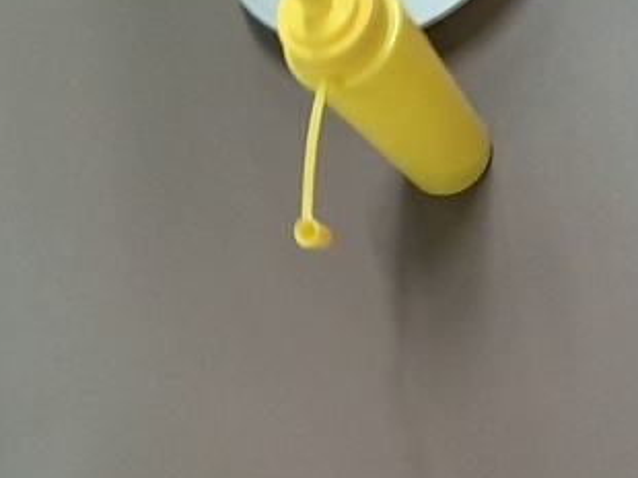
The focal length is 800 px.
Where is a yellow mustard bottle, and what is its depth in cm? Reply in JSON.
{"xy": [350, 40], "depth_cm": 27.1}
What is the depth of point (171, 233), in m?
0.47
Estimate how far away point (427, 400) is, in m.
0.40
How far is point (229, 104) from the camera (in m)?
0.47
